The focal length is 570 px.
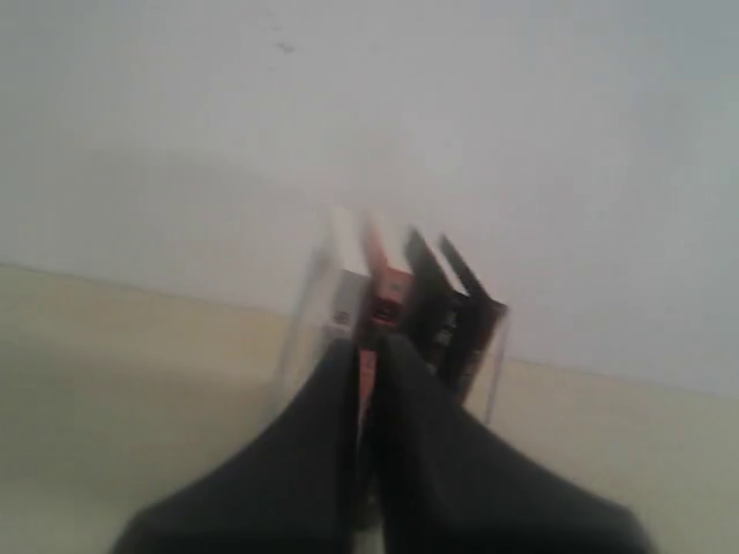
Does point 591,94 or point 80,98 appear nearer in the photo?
point 80,98

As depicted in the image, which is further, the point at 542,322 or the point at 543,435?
the point at 542,322

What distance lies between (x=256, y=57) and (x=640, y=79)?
1.506 ft

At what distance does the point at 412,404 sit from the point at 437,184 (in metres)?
0.629

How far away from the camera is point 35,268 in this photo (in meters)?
0.645

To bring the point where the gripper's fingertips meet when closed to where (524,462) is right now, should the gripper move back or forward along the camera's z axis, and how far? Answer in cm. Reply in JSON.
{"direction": "back", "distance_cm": 5.0}

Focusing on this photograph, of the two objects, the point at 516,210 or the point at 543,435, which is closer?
the point at 543,435

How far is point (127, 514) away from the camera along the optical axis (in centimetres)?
39.2

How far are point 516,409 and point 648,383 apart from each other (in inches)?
12.66

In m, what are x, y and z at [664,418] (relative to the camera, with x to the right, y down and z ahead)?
(0.424, 0.239, 0.820)

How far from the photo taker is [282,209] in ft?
2.223

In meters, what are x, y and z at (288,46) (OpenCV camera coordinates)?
(-0.084, -0.218, 0.609)

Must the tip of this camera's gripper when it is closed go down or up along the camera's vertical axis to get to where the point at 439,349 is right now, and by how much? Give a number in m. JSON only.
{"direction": "down", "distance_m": 0.035}

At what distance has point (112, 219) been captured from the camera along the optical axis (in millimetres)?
643

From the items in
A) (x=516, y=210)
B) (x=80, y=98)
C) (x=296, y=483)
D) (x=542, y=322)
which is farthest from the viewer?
(x=542, y=322)

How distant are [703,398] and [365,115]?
736 mm

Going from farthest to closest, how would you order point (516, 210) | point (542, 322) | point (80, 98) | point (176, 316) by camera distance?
point (542, 322)
point (516, 210)
point (176, 316)
point (80, 98)

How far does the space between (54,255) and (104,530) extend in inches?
14.55

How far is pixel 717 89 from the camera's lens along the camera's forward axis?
2.382 feet

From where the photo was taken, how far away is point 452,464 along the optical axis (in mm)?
69

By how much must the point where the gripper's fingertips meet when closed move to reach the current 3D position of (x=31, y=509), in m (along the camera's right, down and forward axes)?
(-0.219, 0.136, 0.252)

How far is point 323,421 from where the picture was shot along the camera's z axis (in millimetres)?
80

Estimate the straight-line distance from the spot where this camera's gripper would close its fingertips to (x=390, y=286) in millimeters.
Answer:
252

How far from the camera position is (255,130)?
0.636 m

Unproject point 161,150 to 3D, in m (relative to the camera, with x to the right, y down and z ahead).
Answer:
(-0.225, -0.110, 0.624)

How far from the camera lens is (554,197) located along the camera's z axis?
0.740 metres

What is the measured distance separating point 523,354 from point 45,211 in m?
0.642
